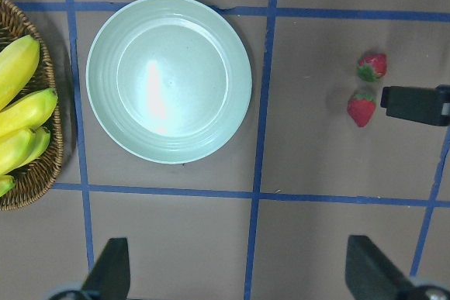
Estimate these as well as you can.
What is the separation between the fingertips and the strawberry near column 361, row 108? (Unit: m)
0.335
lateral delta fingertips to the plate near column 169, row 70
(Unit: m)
0.069 to the left
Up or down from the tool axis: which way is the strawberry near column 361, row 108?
up
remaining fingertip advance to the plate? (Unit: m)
0.304
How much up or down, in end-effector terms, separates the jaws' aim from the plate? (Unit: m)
0.081 up
